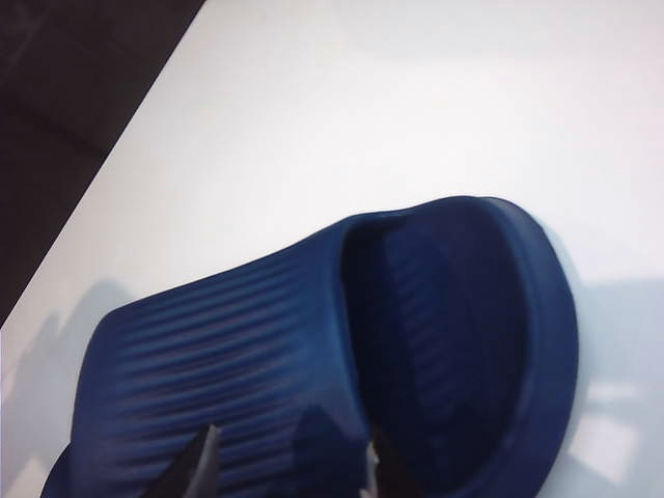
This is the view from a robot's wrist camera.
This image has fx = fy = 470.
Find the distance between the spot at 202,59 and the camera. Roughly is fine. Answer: Approx. 523 mm.
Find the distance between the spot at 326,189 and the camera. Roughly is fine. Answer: Approx. 260 mm.
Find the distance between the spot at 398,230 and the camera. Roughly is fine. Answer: Approx. 181 mm.
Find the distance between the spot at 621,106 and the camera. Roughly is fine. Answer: Approx. 163 mm.
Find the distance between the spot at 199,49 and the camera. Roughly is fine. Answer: Approx. 551 mm.
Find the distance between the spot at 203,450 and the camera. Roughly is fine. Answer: Approx. 83 mm.
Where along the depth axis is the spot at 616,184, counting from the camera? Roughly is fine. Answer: Approx. 152 mm.
